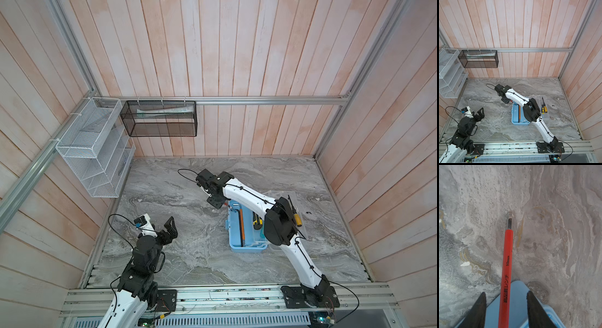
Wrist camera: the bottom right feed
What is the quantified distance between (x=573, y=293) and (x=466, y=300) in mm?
288

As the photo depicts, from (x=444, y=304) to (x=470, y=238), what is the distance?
0.104 m

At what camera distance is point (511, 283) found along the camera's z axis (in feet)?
0.546

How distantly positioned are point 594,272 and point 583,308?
129 mm

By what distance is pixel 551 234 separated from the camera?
0.636 ft

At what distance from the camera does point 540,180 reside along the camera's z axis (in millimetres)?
152

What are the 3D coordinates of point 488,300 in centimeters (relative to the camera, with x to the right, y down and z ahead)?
(-5.8, 9.2, 15.9)

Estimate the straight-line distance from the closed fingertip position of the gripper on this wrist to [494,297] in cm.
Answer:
8.6

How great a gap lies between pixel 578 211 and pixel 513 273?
0.183 meters

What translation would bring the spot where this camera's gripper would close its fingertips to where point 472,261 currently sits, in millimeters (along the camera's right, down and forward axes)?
(-55, -28, 34)

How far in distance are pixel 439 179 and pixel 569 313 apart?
1.398ft

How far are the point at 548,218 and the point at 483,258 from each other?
0.134m

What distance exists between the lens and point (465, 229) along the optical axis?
0.369ft

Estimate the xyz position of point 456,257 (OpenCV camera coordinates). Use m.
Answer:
(-0.091, 0.015, 0.115)

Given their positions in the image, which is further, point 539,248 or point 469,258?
point 539,248

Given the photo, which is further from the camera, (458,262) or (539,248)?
(539,248)

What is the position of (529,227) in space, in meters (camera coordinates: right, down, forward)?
(0.014, -0.032, 0.163)

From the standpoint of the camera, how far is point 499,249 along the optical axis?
14.5 cm

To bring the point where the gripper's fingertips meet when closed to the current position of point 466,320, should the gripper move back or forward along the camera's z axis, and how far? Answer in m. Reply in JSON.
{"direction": "back", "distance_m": 0.037}

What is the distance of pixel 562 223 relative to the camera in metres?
0.201

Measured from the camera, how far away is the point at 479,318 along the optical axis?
0.212 feet

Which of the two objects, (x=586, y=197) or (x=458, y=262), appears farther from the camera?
(x=586, y=197)

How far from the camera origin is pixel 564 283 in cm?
26.1

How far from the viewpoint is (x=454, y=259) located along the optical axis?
4.51 inches

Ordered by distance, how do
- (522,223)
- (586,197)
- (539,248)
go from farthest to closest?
(586,197)
(539,248)
(522,223)

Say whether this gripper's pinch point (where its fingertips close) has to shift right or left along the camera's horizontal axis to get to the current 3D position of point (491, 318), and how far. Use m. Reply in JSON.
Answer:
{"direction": "left", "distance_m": 0.027}

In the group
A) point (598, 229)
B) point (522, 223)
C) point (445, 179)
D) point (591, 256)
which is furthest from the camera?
point (591, 256)
